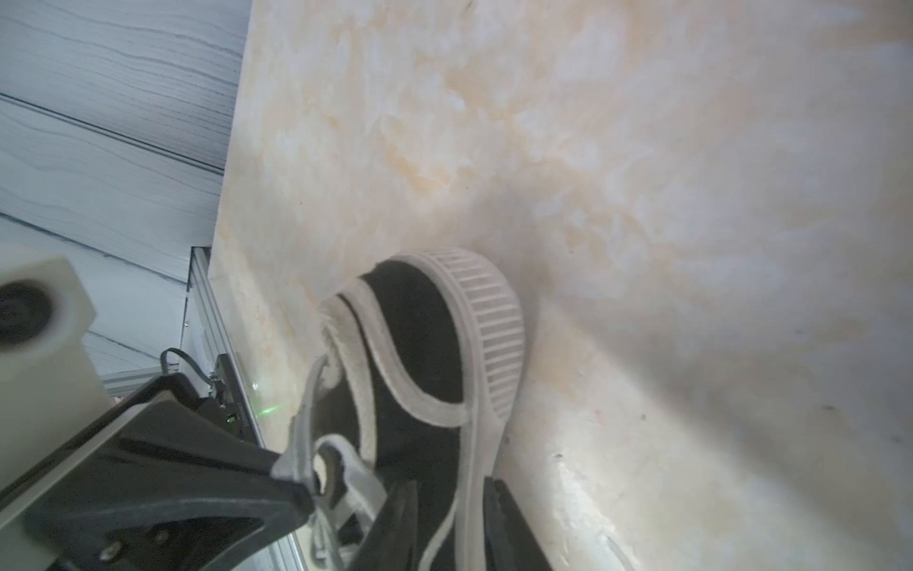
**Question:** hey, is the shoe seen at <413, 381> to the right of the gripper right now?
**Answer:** no

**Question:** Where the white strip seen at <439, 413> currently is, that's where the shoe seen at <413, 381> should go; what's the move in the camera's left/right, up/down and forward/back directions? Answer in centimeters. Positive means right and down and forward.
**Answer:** (0.8, 1.1, 0.4)

